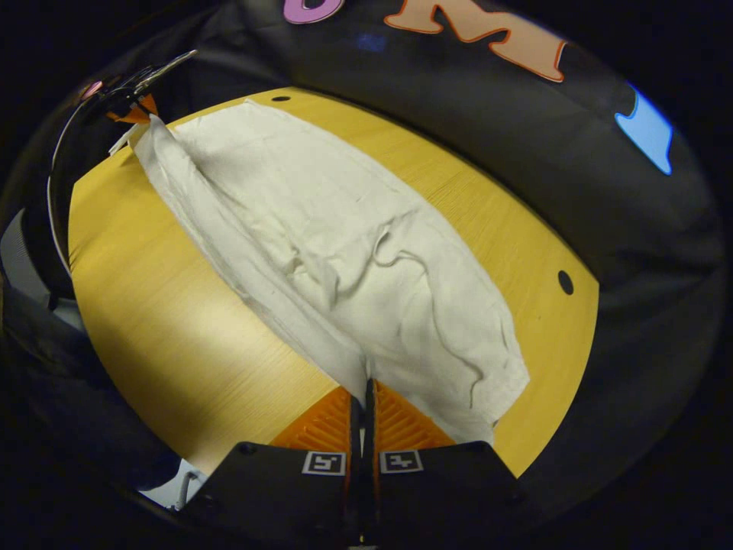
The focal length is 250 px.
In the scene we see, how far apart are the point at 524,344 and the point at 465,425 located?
155 mm

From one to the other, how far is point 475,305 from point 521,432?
0.231 meters

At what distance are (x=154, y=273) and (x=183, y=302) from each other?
7.6cm

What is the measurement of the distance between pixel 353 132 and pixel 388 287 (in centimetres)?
38.7

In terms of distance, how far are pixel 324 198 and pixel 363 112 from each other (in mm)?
387

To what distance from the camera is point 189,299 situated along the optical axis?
0.235m

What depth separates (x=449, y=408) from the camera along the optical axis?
22.1 centimetres

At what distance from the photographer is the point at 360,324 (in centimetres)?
25.7

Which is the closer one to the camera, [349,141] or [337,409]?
[337,409]

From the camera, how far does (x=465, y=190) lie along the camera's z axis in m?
0.405

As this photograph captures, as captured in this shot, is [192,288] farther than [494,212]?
No

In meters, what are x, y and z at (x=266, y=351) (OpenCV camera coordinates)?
(-0.106, 0.091, 0.231)

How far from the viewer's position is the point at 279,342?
0.781ft

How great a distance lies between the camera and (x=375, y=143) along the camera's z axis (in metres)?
0.422

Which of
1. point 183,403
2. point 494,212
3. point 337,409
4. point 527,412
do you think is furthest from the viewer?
point 494,212

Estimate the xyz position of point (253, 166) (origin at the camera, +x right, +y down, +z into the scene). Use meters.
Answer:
(-0.180, -0.201, 0.327)

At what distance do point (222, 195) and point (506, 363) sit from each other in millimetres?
470

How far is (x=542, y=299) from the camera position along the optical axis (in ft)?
1.063

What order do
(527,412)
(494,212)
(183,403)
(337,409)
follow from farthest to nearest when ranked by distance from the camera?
1. (494,212)
2. (527,412)
3. (183,403)
4. (337,409)

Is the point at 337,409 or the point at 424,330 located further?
the point at 424,330

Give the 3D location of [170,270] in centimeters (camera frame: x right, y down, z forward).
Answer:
(-25.4, -1.0, 24.3)

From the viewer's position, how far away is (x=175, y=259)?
0.250 meters

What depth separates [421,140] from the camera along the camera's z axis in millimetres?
464
